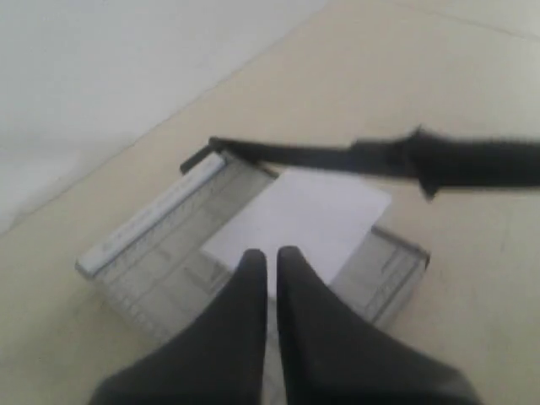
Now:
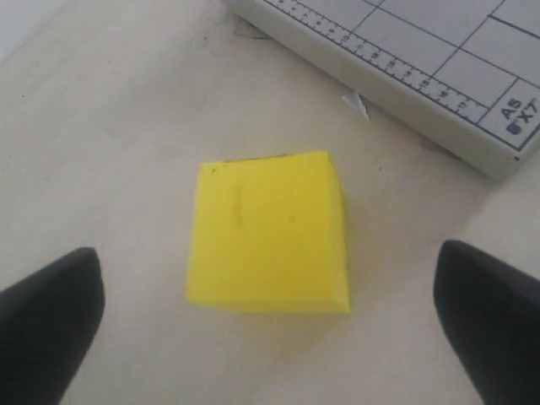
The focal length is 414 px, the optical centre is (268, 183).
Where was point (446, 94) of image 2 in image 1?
out of view
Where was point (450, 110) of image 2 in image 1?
out of view
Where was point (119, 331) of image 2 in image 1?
out of view
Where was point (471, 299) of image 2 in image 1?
on the gripper
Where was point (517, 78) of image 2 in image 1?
out of view
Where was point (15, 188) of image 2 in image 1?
out of view
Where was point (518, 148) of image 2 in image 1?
out of view
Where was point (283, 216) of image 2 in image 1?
out of view
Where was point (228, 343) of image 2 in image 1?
out of view
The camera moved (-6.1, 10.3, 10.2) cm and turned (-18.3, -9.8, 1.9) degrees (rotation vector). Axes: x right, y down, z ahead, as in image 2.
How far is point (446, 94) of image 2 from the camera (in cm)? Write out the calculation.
In image 1: out of view, so can't triangulate
Depth by eye ≈ 19.6 cm
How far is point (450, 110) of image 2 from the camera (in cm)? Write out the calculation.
In image 1: out of view, so can't triangulate
Depth by eye ≈ 19.3 cm
